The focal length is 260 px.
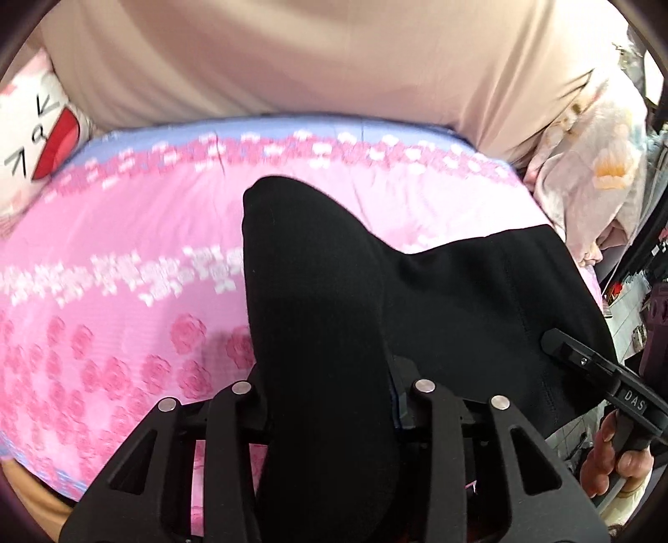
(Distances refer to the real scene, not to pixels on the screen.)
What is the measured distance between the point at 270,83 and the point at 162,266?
0.413 metres

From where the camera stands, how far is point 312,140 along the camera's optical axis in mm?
461

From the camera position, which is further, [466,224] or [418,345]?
[466,224]

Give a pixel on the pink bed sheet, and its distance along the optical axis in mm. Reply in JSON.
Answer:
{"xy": [125, 293], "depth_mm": 218}

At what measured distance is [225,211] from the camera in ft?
1.019

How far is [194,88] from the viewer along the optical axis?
381 mm

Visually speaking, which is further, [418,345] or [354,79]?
[354,79]

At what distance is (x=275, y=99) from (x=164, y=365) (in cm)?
53.3

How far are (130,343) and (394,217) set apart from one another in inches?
14.28

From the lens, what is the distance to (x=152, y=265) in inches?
9.68

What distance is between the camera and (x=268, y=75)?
38.2cm

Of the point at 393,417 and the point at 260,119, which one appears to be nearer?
the point at 393,417

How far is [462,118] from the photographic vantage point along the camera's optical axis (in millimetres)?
526

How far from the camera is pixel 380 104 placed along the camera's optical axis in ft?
1.584

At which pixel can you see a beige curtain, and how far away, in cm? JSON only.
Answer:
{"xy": [292, 54], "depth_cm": 34.1}

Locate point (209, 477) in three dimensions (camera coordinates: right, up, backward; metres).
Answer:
(-0.029, -0.047, -0.040)

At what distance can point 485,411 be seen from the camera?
0.208 ft

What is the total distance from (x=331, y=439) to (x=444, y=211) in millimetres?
403

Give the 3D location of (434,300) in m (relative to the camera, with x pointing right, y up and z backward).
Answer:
(0.074, -0.020, -0.175)

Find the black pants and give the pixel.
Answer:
(317,259)
